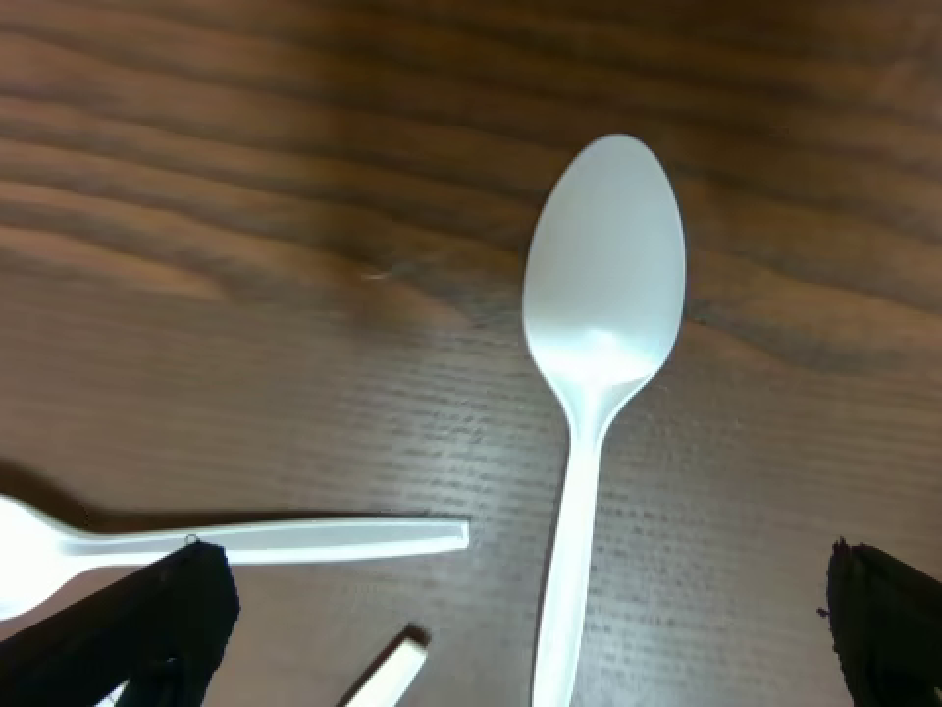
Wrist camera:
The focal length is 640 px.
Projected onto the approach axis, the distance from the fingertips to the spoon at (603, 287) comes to 7.1 centimeters.
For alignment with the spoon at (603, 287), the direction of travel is right.
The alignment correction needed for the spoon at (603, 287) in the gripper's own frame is 1.9 centimeters to the right and 2.0 centimeters up.
